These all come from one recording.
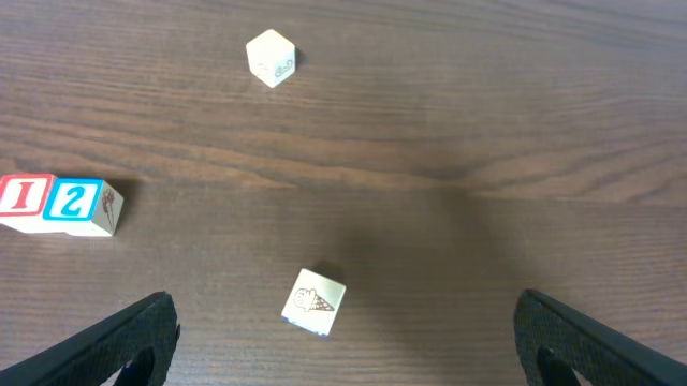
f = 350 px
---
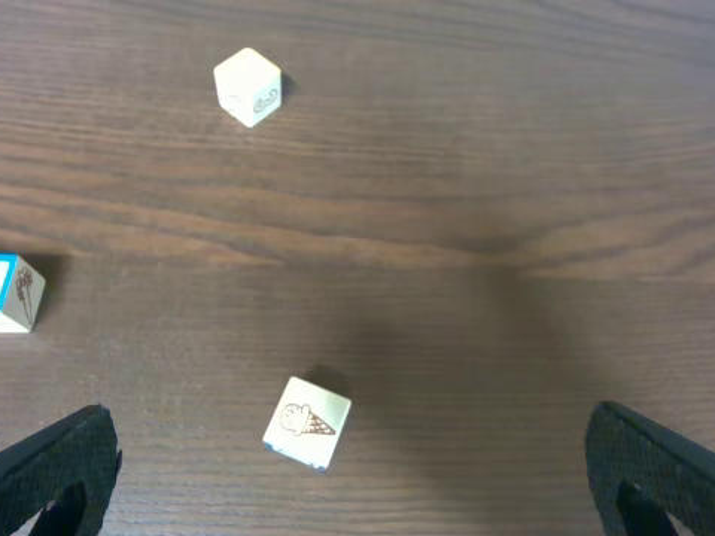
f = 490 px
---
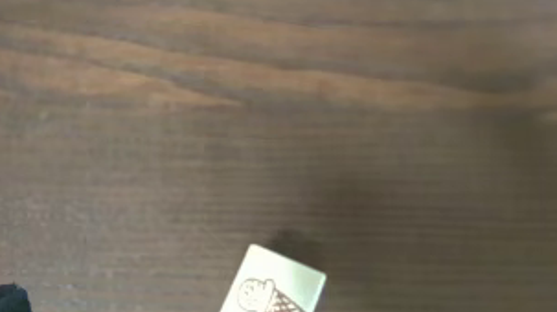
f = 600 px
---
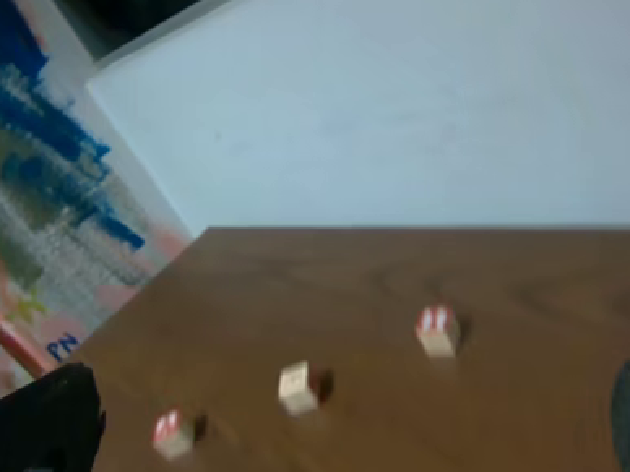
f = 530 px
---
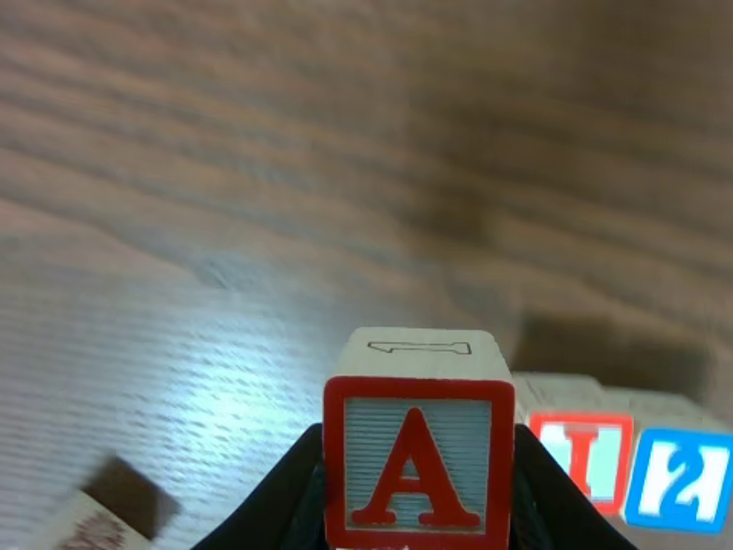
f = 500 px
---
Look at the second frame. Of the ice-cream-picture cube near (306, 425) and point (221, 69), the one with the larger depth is point (221, 69).
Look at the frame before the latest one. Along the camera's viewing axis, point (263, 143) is 87 cm out.
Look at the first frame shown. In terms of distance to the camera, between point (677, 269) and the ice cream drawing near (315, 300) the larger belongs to point (677, 269).
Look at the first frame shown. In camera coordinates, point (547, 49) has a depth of 37 cm.
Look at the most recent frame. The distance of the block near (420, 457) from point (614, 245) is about 11 cm.
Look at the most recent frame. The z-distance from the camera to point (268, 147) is 16 cm.
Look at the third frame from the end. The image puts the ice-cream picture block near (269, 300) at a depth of 21 cm.
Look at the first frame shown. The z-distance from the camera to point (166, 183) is 26 cm.
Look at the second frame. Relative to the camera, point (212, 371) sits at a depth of 24 cm.
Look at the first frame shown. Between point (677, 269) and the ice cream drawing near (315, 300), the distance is 29 cm.
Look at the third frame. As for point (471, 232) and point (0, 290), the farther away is point (471, 232).
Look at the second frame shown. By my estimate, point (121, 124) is 30 cm from the camera.
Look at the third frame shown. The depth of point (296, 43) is 28 cm.
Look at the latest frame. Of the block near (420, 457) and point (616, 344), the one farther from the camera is point (616, 344).
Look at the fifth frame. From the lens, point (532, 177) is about 15 cm away.
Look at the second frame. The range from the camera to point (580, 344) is 27 cm.
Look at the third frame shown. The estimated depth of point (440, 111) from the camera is 27 cm.
